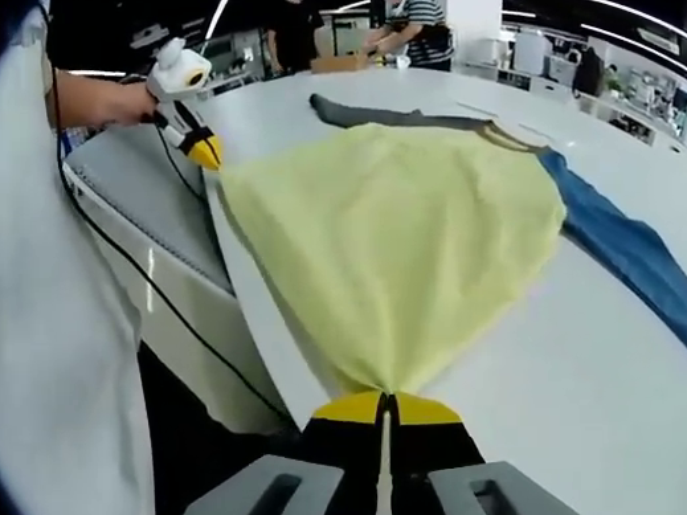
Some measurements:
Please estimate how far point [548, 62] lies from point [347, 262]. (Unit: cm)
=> 268.6 cm.
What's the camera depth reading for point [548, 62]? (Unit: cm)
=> 145.9 cm.
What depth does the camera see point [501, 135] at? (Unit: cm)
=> 36.6 cm.
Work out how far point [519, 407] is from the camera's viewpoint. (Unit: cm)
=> 10.9 cm.
